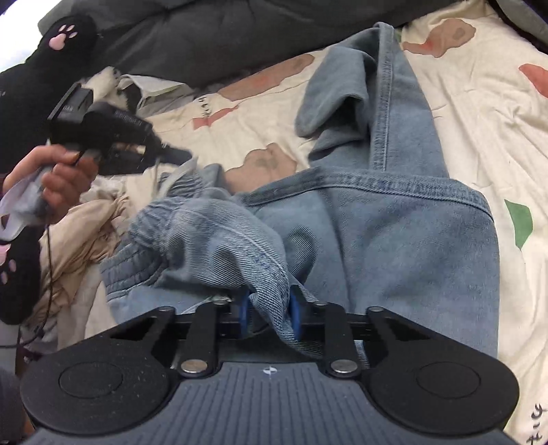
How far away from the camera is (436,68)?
0.808ft

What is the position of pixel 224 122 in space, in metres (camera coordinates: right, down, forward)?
(-0.082, -0.192, 0.406)

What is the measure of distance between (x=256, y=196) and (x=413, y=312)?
183 mm

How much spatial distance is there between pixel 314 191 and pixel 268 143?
12.9 centimetres

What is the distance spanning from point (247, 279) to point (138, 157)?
0.263 metres

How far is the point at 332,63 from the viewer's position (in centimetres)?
24.6

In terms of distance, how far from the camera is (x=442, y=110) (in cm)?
22.2

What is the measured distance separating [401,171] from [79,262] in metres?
0.478

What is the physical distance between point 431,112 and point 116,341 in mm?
315

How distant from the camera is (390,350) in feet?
0.198

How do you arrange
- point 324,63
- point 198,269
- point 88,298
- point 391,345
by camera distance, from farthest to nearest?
point 88,298 > point 324,63 > point 198,269 > point 391,345

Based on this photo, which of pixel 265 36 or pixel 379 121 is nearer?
pixel 379 121

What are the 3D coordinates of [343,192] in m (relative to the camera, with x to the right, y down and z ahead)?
(0.060, -0.035, 0.208)

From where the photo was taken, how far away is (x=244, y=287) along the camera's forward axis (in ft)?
0.410

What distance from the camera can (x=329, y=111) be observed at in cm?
24.1

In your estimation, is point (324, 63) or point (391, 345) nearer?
point (391, 345)

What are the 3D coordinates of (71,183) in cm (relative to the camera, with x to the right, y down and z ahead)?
(-22.3, -5.6, 21.4)

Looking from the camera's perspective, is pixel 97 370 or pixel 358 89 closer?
pixel 97 370

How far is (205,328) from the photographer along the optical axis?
7.6cm

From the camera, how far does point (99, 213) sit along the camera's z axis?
1.233ft

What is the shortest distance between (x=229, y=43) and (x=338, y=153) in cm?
37.3

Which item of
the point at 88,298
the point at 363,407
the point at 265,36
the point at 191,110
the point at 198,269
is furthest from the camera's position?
the point at 191,110

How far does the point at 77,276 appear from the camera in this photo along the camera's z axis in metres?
0.341
